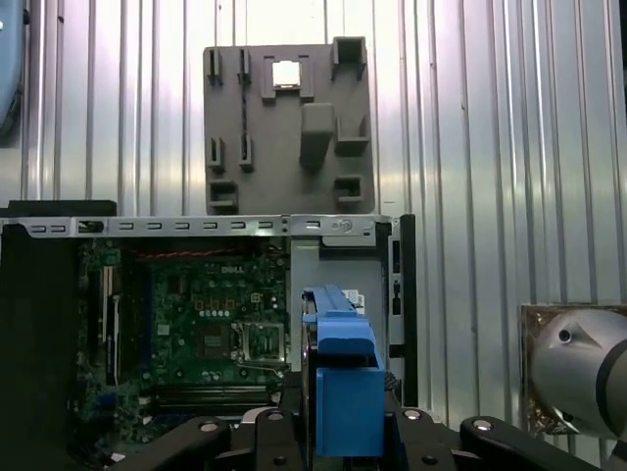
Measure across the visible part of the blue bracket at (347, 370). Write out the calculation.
Physical size ≈ 2.1 cm
Edges: (315, 374), (382, 367)
Size in pixels = sqrt((382 - 315)^2 + (374 - 367)^2) = 67 px
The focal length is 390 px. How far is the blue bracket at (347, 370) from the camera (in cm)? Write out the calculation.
Distance = focal length * physical size / size in pixels = 390 * 2.1 / 67 = 12.2 cm
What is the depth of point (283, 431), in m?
0.10
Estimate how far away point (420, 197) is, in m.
0.49
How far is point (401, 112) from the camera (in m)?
0.50
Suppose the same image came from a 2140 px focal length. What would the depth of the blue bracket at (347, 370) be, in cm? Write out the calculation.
Distance = focal length * physical size / size in pixels = 2140 * 2.1 / 67 = 67.1 cm
